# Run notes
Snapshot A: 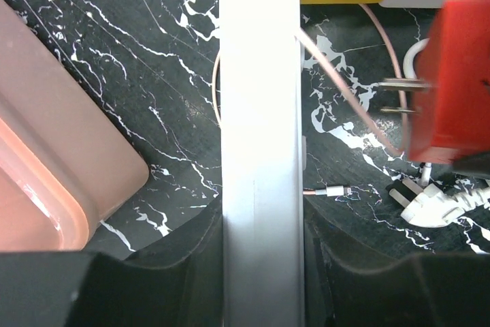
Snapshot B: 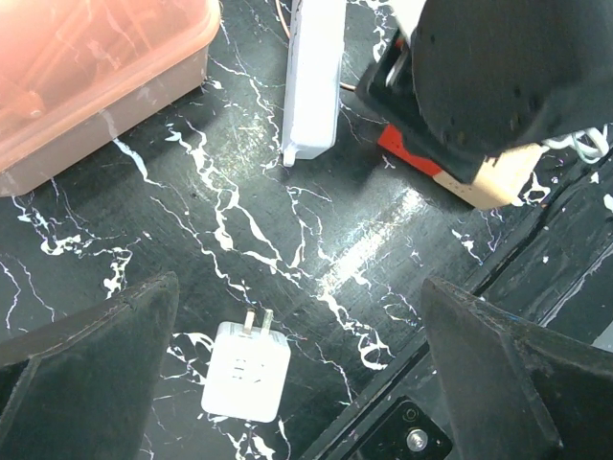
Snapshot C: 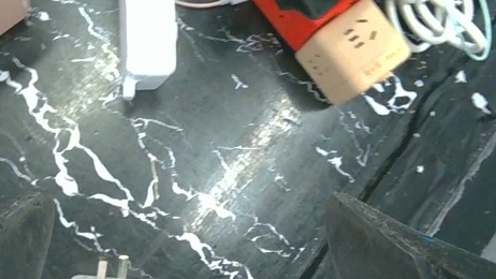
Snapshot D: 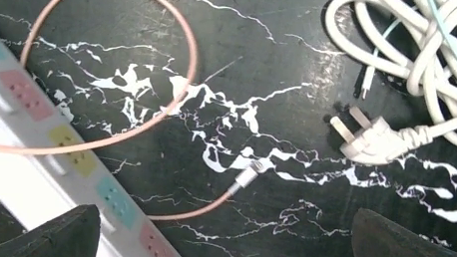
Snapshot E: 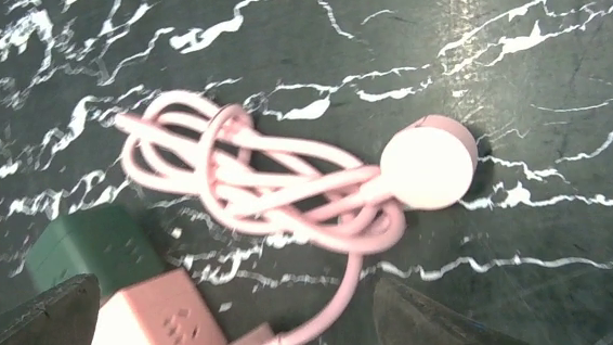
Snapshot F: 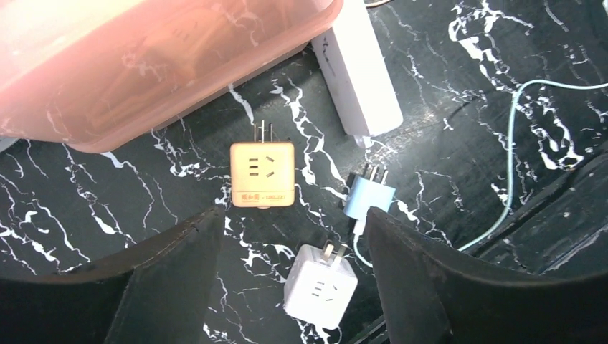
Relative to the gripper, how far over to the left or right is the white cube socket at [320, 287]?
From here, 2.3 centimeters right.
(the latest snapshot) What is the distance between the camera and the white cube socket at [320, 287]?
29.3 centimeters, roughly.
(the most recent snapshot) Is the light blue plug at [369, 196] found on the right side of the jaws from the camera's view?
Yes.
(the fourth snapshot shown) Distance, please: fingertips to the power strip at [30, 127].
It measures 13.5 centimeters.
